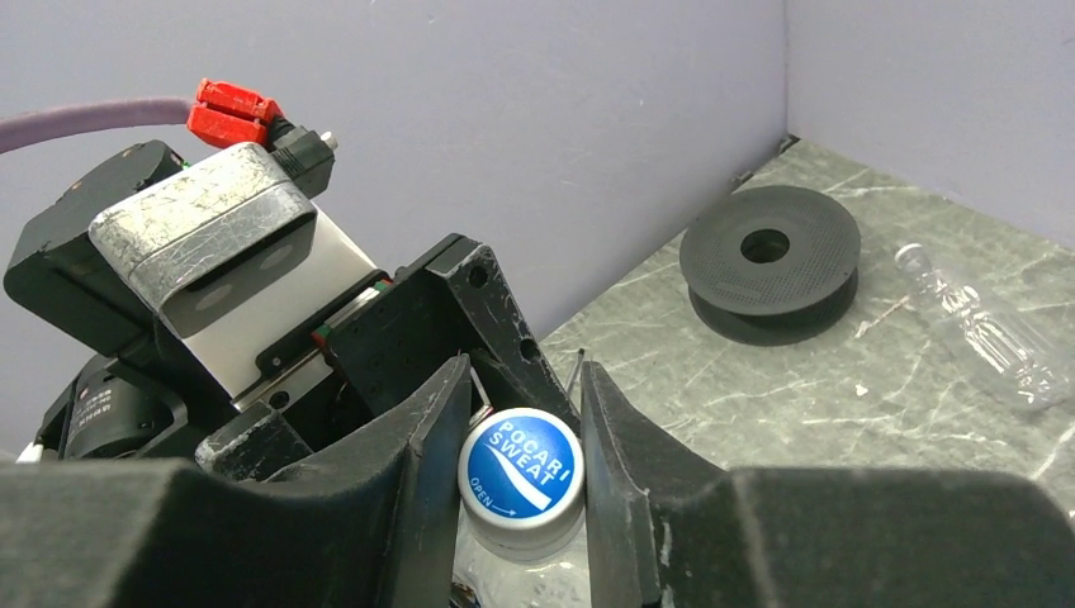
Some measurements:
<question>Which lies at the greater depth: the bottle located at x=1005, y=351 or the blue-and-white label located at x=520, y=459?</question>
<answer>The bottle</answer>
<question>Does the width of the blue-and-white label located at x=520, y=459 exceed 40 millimeters? Reply YES or NO.</question>
<answer>NO</answer>
